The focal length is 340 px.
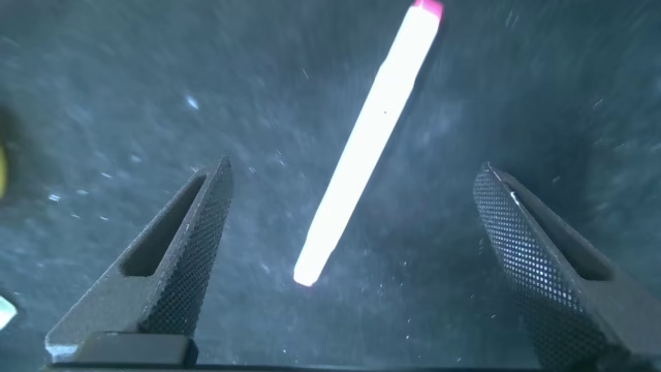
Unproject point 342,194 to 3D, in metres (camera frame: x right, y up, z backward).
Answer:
(0.007, -0.003, -0.167)

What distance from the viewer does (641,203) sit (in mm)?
160

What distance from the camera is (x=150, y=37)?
161 mm

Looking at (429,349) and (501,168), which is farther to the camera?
(429,349)

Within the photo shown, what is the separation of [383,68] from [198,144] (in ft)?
0.340

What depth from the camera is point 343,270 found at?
7.88 inches

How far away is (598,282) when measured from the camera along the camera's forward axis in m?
0.077

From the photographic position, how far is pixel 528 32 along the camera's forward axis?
5.44 inches

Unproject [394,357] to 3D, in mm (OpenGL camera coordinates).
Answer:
(44, -112, -223)

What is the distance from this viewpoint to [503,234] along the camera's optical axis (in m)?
0.109

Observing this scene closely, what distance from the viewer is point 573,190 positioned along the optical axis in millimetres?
162

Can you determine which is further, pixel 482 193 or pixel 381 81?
pixel 381 81

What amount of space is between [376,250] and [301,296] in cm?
5.9

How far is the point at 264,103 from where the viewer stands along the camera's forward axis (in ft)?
0.545

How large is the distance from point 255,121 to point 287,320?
0.434 feet

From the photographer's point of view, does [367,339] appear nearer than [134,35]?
No

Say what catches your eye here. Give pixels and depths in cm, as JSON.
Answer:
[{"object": "marker", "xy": [368, 145], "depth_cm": 15.6}]

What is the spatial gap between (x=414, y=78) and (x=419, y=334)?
0.156 metres
